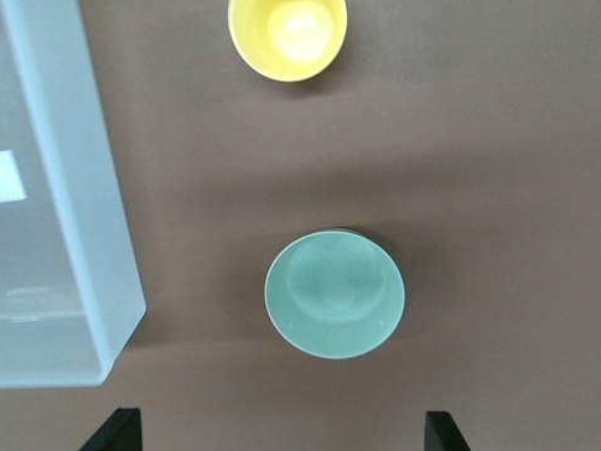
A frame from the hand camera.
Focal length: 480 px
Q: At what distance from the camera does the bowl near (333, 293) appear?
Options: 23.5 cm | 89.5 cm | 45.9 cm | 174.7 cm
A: 45.9 cm
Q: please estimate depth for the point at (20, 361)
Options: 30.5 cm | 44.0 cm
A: 44.0 cm
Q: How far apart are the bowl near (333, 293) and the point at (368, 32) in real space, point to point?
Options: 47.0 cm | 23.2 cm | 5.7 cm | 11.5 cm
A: 23.2 cm
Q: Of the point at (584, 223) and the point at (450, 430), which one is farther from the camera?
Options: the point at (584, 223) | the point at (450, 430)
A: the point at (584, 223)
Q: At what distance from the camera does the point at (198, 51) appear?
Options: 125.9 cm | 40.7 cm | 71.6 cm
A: 40.7 cm
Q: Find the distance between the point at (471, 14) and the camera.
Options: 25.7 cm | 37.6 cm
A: 37.6 cm
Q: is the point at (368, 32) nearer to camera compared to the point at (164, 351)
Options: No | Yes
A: Yes
